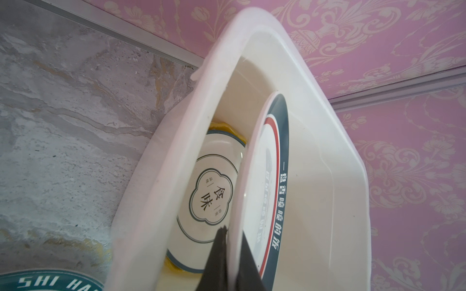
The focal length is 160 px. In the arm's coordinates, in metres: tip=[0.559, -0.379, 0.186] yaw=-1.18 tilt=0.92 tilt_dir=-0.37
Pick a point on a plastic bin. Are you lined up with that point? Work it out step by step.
Plastic bin: pixel (254, 64)
Spot straight below the gripper: (146, 198)
Error right in the image ≈ 0.038 m
Error up in the image ≈ 0.123 m
Image right, in the arm's axes = (cos(yaw), sin(yaw)) = (cos(-1.18), sin(-1.18)) = (0.381, -0.925)
Image up, in the arm's axes = (-sin(yaw), cos(yaw)) = (0.925, 0.381)
Move = error right × image right + error up × image up = 0.038 × (0.381, -0.925) + 0.123 × (0.925, 0.381) = (0.128, 0.012) m
New position = tip + move = (0.559, -0.379) + (0.128, 0.012) = (0.687, -0.367) m
Length of the move = √(0.128² + 0.012²) = 0.129 m
Lined up (within 0.02 m)? 0.129 ≥ 0.02, so no
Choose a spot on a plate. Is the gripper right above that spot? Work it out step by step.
Plate: pixel (206, 204)
Spot straight below the gripper: (146, 198)
Error right in the image ≈ 0.070 m
Error up in the image ≈ -0.011 m
Image right, in the arm's axes = (cos(yaw), sin(yaw)) = (cos(-1.18), sin(-1.18)) = (0.381, -0.925)
Image up, in the arm's axes = (-sin(yaw), cos(yaw)) = (0.925, 0.381)
Move = error right × image right + error up × image up = 0.070 × (0.381, -0.925) + (-0.011) × (0.925, 0.381) = (0.016, -0.069) m
New position = tip + move = (0.559, -0.379) + (0.016, -0.069) = (0.575, -0.448) m
Length of the move = √(0.016² + (-0.069)²) = 0.071 m
Lined up (within 0.02 m)? 0.071 ≥ 0.02, so no
